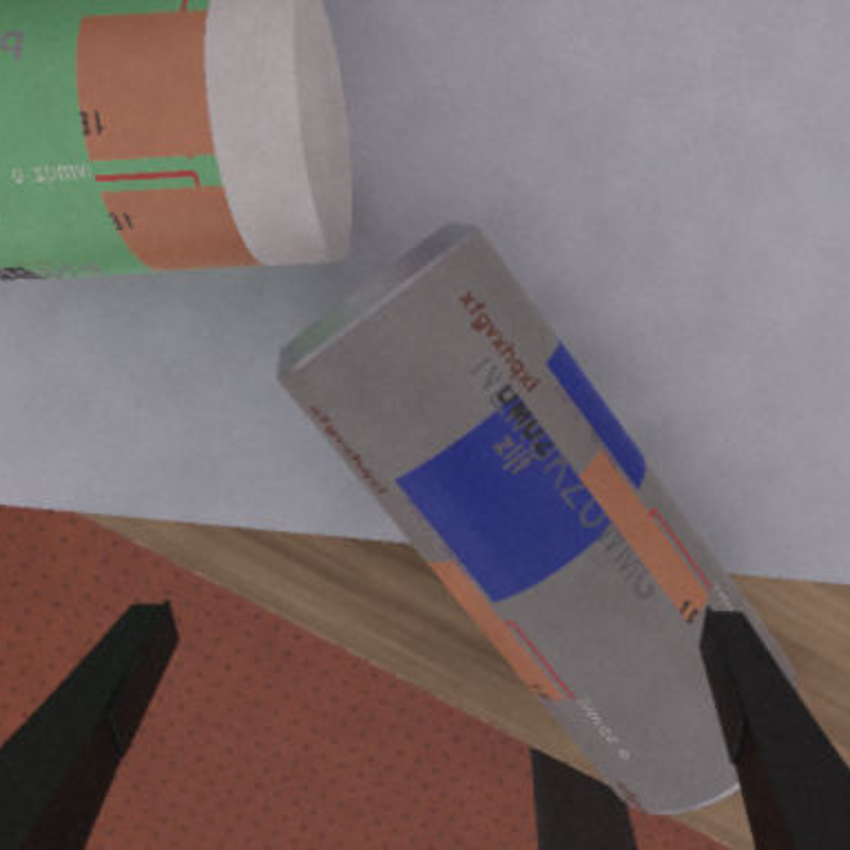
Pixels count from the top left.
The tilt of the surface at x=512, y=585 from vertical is 70°.
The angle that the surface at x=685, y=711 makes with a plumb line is 83°.
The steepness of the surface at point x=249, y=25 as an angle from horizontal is 34°.
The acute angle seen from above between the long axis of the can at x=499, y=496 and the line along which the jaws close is 53°.
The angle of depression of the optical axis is 75°.
